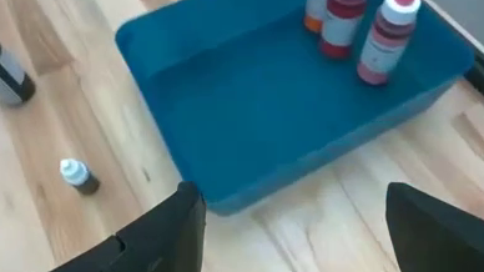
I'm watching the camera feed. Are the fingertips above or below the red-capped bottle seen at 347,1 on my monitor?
below
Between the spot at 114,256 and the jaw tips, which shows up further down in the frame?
the spot at 114,256
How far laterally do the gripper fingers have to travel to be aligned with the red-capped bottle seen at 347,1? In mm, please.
64 millimetres to the right
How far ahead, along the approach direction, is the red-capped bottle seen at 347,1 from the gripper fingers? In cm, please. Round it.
around 26 centimetres
